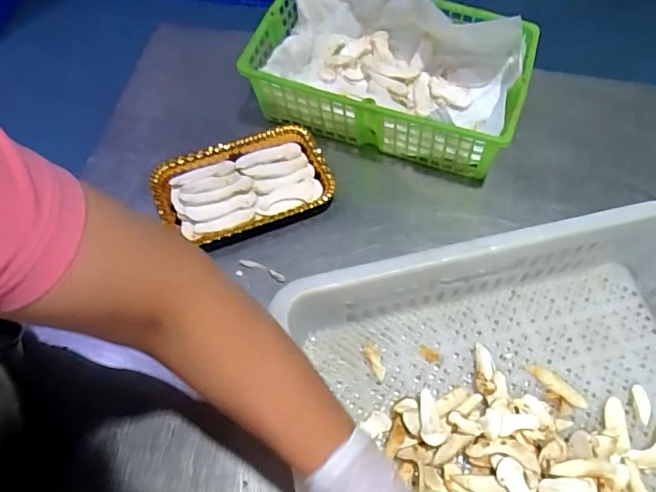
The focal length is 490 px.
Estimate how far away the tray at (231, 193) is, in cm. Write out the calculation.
Opposite edges: (158, 213), (325, 159)
Actual size ≈ 20.3 cm
Size in pixels = √((325 - 158)² + (213 - 159)²) = 176 px
Distance from the camera = focal length · actual size / size in pixels = 490 · 20.3 / 176 = 56.5 cm
